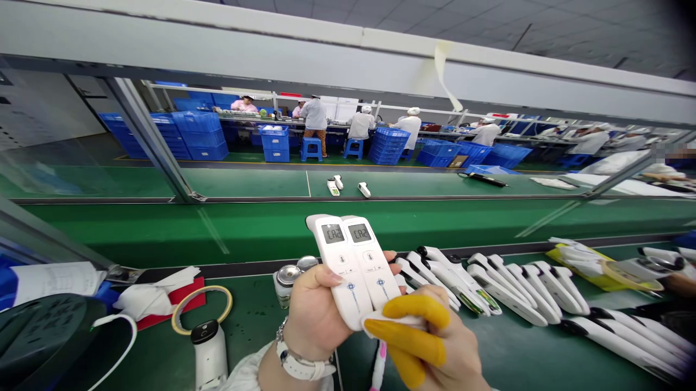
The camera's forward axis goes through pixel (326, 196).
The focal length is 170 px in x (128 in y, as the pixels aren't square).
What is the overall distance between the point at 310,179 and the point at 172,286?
26.58 inches

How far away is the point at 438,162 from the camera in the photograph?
354.0 centimetres

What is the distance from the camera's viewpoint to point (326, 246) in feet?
0.59

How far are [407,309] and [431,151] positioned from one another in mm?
4121

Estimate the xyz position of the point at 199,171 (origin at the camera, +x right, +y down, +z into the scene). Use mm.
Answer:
(-699, -186, 936)

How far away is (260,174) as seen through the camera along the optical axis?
0.90 meters

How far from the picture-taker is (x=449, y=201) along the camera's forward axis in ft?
2.40

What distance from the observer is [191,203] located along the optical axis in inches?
24.56

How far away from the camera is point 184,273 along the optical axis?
14.39 inches

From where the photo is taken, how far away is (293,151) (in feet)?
11.44

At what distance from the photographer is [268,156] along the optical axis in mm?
2802

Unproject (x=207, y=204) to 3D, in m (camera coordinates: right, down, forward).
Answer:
(-0.463, 0.040, 0.661)

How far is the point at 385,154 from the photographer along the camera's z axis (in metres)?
3.18

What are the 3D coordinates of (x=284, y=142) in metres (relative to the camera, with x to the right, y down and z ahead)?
(-0.695, -1.198, 2.828)
